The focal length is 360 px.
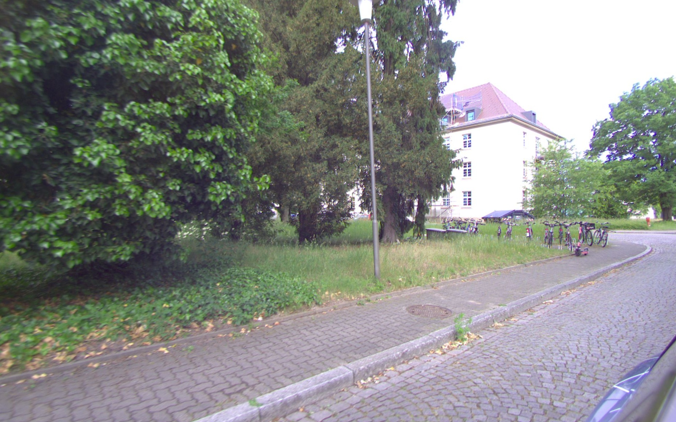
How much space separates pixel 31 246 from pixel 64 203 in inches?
24.2

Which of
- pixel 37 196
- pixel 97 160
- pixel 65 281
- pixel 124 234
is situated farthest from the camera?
pixel 65 281

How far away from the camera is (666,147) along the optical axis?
131 feet

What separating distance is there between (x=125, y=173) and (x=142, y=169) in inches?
13.1

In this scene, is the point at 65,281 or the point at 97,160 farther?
the point at 65,281

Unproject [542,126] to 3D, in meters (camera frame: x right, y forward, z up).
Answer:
(25.60, 44.83, 10.23)

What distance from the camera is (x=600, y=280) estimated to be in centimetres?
870

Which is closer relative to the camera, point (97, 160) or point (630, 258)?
point (97, 160)

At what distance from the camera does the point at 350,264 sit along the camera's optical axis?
24.9 ft

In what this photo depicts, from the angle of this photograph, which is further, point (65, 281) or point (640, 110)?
point (640, 110)

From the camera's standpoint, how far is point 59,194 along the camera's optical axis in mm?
3650

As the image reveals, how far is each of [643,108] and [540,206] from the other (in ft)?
68.0

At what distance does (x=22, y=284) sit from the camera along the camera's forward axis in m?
5.37

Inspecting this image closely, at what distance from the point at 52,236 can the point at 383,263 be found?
5.63 meters

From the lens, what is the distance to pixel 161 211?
13.2 ft

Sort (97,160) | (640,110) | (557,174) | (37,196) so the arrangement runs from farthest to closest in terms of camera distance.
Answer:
1. (640,110)
2. (557,174)
3. (37,196)
4. (97,160)

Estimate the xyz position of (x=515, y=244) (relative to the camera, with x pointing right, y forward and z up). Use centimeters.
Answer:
(626, 1265, -113)

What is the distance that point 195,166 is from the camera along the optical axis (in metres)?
4.09

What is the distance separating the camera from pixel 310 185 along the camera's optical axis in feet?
36.5

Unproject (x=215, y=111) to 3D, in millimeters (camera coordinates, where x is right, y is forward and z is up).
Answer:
(-1505, 4404, 1174)

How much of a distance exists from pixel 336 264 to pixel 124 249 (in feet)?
13.9

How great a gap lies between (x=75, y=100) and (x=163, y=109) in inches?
29.3

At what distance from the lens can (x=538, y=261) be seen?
1101 centimetres
